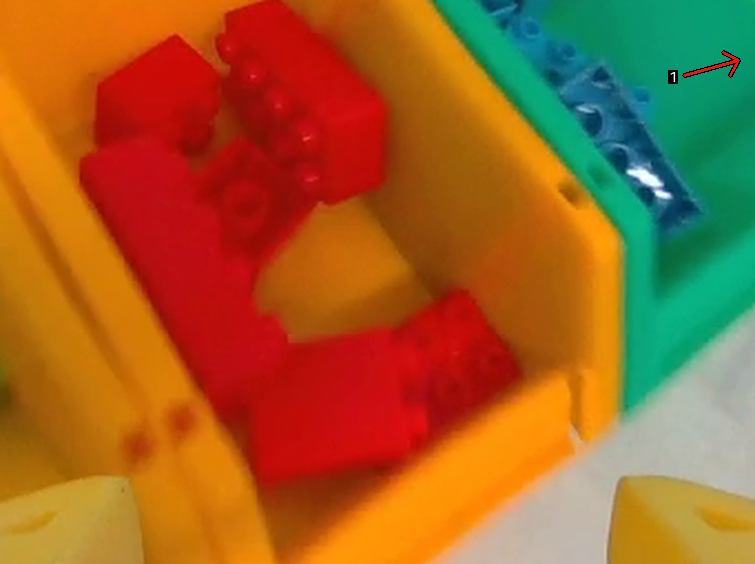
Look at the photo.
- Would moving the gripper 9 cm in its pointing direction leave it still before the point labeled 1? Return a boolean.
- true
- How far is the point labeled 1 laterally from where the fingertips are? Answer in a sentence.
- I'd say 12.8 cm right.
